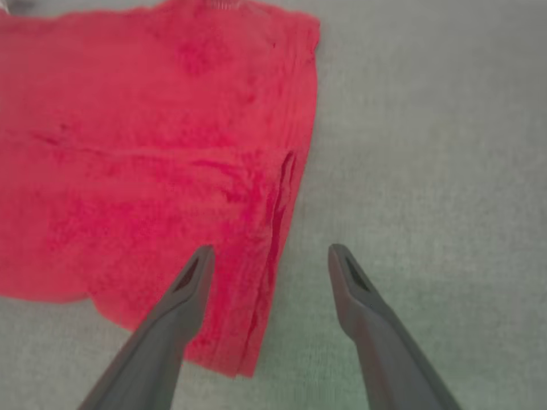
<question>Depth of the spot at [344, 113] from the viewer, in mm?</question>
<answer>195 mm</answer>
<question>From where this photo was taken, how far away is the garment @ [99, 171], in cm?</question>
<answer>16.7 cm</answer>
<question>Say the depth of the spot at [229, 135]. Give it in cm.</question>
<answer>17.4 cm</answer>
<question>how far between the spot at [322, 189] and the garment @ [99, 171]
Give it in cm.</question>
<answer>13.8 cm</answer>
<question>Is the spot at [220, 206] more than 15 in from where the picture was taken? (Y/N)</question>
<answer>N</answer>
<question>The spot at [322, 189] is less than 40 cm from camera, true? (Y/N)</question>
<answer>Y</answer>
